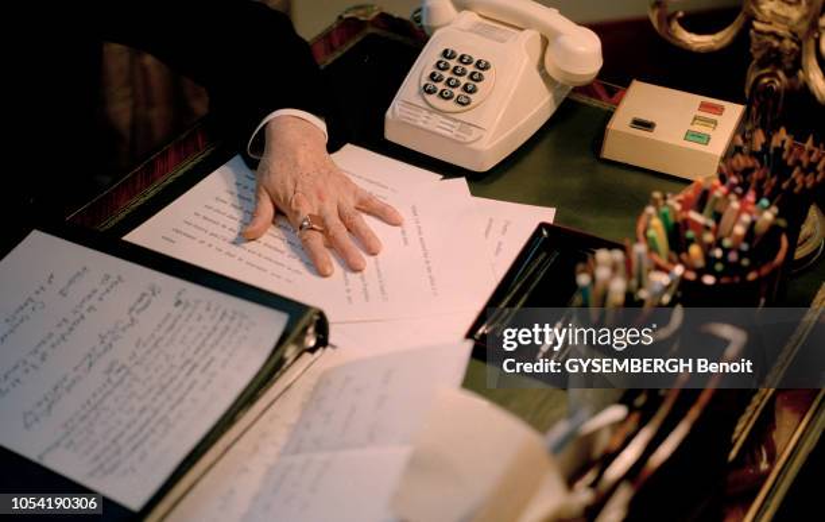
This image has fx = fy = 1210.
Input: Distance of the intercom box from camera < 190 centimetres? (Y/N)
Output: Y.
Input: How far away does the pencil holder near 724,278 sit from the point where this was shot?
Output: 83.0 centimetres.
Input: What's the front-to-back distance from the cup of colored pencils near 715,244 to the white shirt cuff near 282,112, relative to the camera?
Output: 24.7 centimetres.
